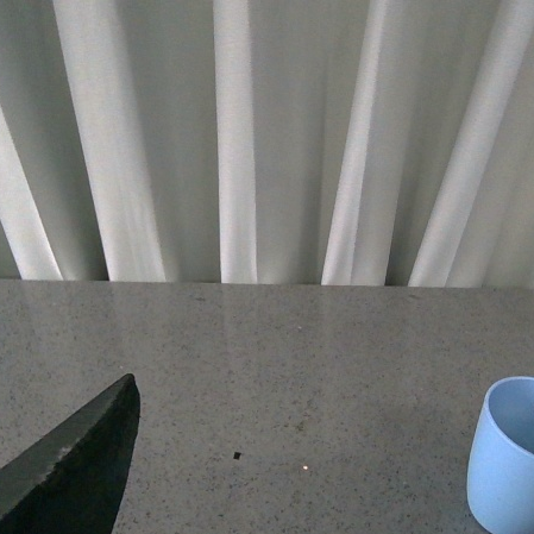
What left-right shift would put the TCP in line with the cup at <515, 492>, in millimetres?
About 139 mm right.
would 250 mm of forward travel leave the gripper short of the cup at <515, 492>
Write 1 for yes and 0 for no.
0
